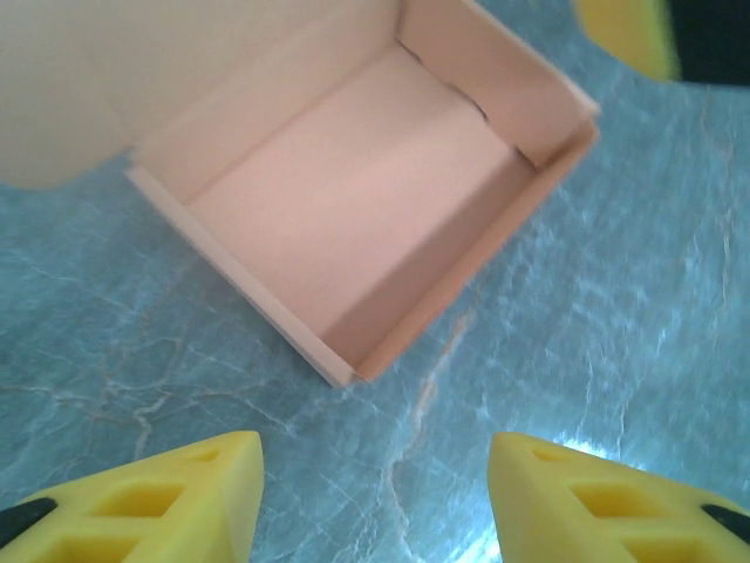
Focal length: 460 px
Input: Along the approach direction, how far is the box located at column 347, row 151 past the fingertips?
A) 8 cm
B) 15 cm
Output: B
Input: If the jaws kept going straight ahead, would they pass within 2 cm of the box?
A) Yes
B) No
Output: B
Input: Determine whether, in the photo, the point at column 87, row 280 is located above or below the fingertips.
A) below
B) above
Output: B
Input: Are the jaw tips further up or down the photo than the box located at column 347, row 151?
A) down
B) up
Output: A
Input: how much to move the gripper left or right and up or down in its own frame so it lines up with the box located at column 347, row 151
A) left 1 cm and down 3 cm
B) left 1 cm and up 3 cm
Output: B
